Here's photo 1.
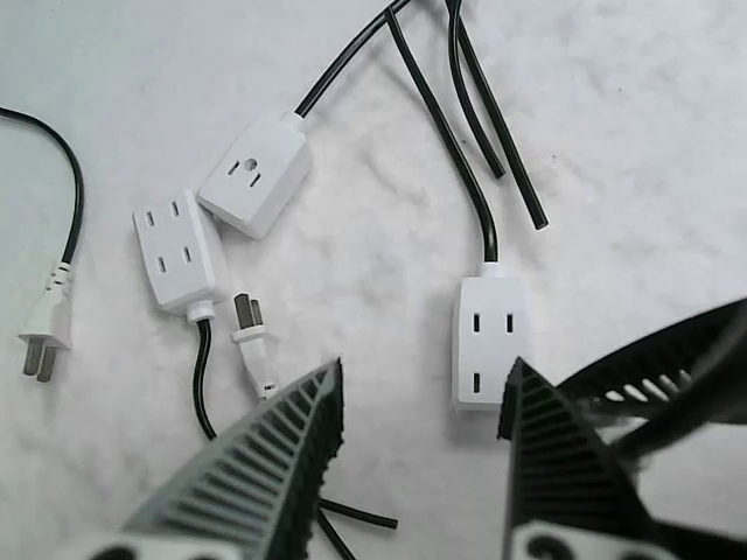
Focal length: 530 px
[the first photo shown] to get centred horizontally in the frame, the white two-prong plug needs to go right.
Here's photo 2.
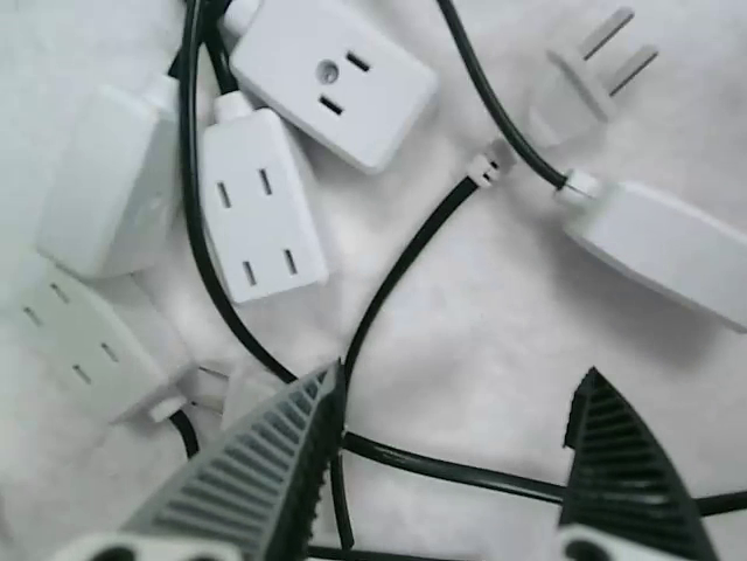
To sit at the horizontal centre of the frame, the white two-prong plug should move left.
